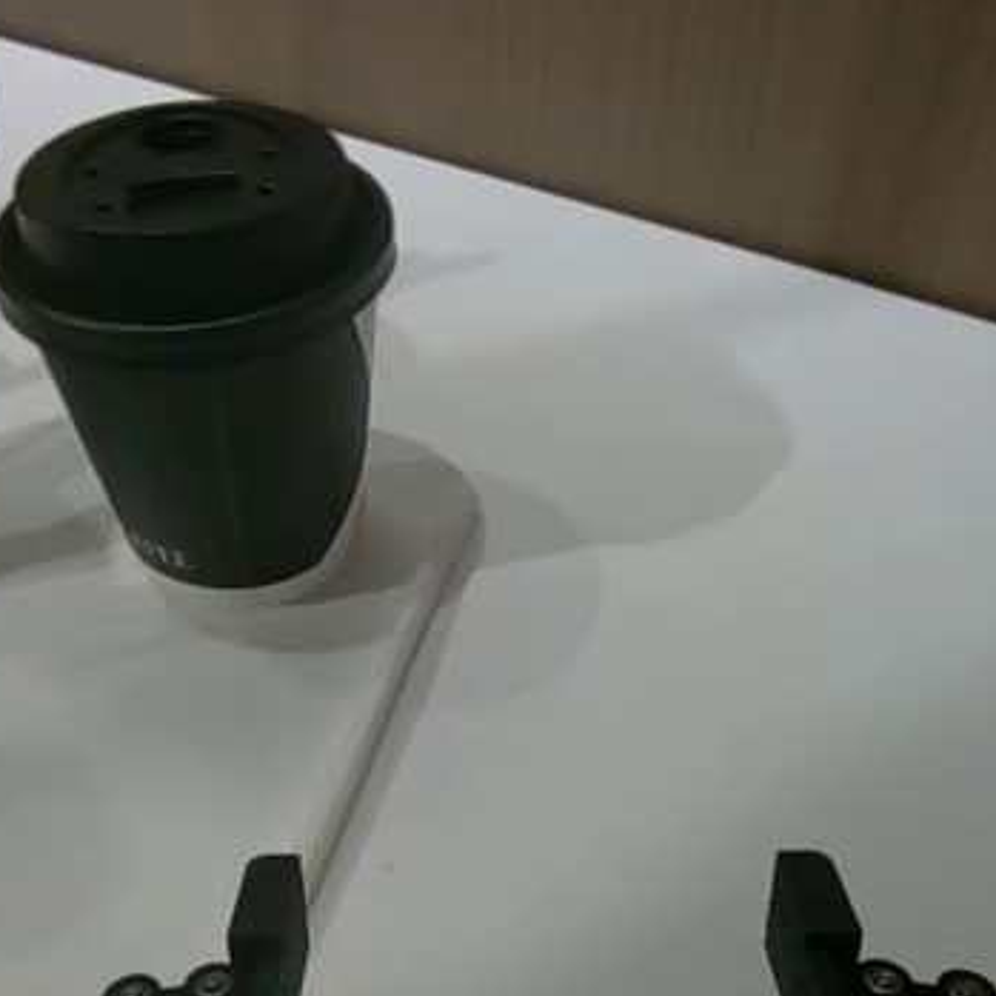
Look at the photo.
(1) To pick up the cup, how wide is it across?
A) 0.175 m B) 0.080 m C) 0.037 m D) 0.381 m
Solution: B)
(2) Depth reading at the cup?
A) 0.406 m B) 0.230 m
Solution: B)
(3) Distance of the cup near column 201, row 369 relative to the straw near column 383, row 697?
A) 0.176 m B) 0.097 m
Solution: B)
